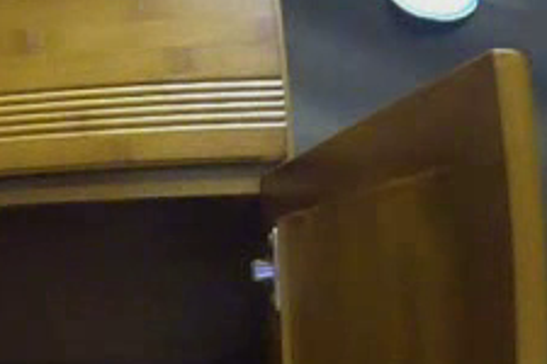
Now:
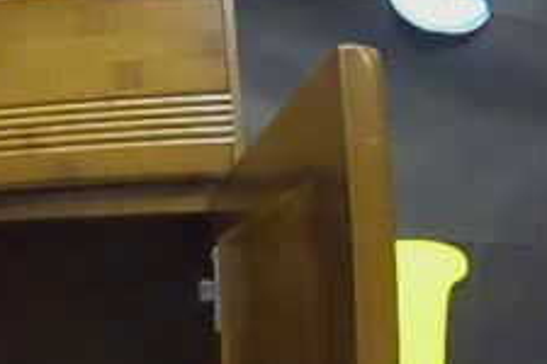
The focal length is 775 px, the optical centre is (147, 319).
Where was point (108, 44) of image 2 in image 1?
[159, 29]
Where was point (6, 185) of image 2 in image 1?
[59, 167]
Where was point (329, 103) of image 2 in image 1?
[478, 93]
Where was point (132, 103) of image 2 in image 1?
[184, 86]
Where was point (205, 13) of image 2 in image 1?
[254, 0]
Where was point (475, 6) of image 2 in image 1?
out of view
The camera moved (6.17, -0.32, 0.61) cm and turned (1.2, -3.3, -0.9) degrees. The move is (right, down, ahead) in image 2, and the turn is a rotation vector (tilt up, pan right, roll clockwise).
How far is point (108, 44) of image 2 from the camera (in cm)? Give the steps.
In image 1: (159, 29)
Lens distortion: too large to triangulate
Depth ≈ 45.7 cm
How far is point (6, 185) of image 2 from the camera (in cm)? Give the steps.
In image 1: (59, 167)
Lens distortion: too large to triangulate
Depth ≈ 46.6 cm
